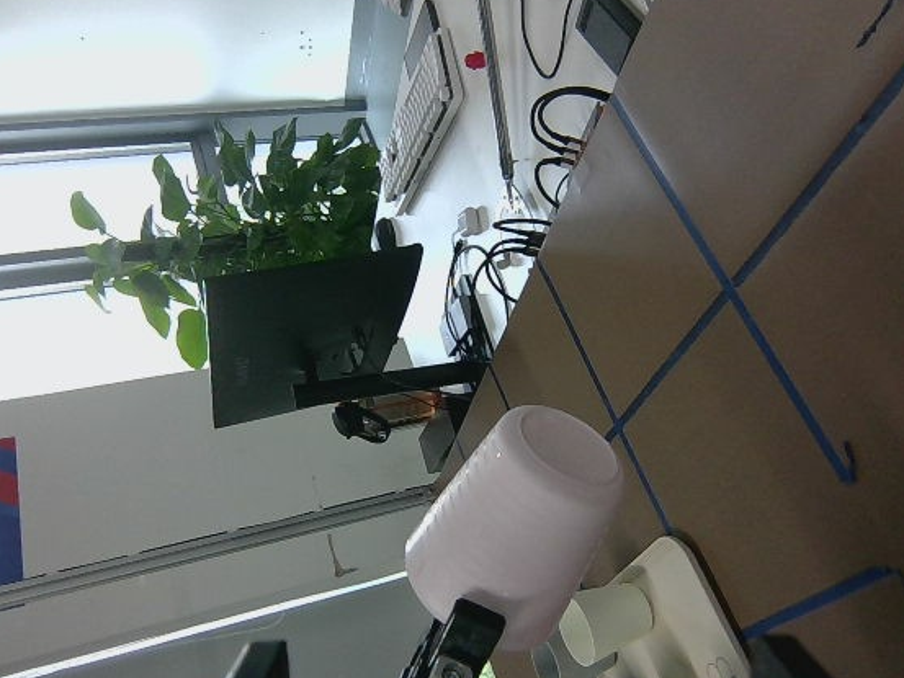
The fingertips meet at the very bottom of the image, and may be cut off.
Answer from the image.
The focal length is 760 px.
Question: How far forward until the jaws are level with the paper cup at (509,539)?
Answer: Estimated 143 millimeters.

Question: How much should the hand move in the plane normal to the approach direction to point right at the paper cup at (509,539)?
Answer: Shift 8 millimeters right and 22 millimeters down.

